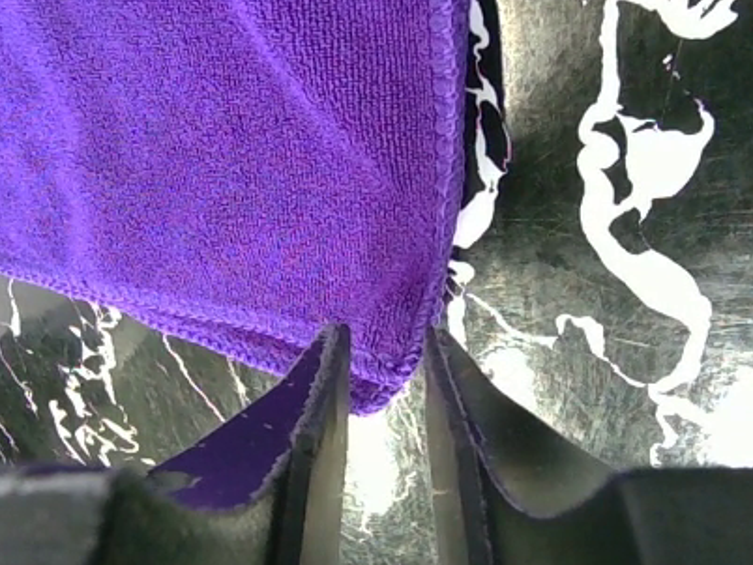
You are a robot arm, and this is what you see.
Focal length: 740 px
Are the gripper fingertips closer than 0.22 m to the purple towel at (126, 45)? Yes
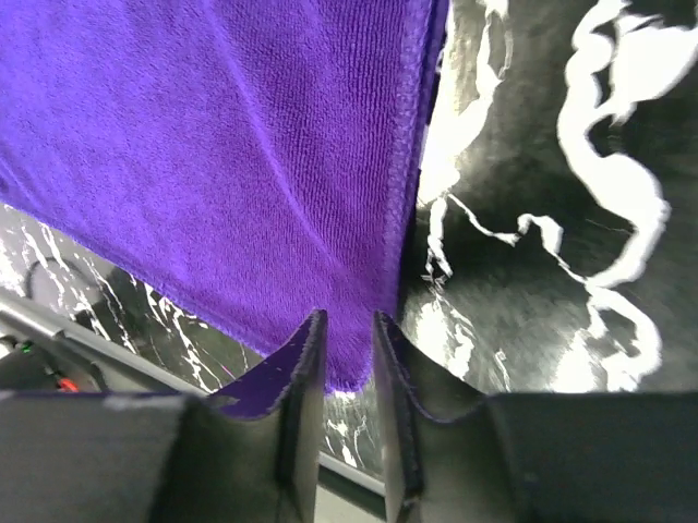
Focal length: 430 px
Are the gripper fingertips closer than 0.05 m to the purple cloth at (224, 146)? No
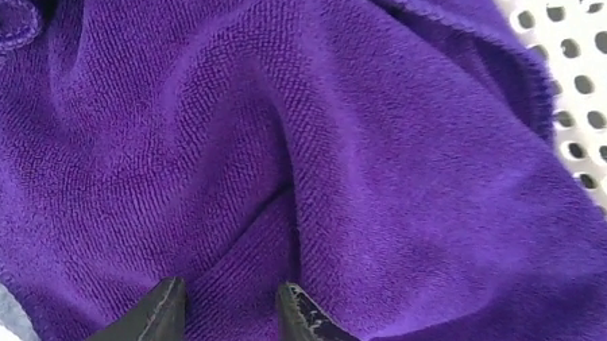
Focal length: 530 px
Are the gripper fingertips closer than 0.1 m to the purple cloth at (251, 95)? Yes
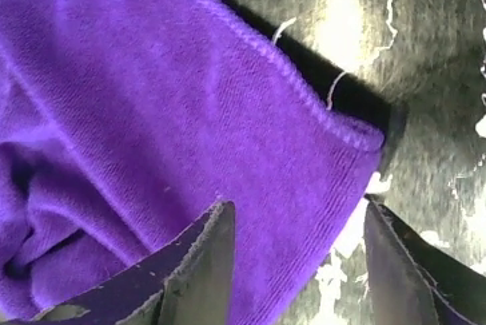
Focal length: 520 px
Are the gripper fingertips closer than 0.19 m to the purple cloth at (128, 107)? Yes
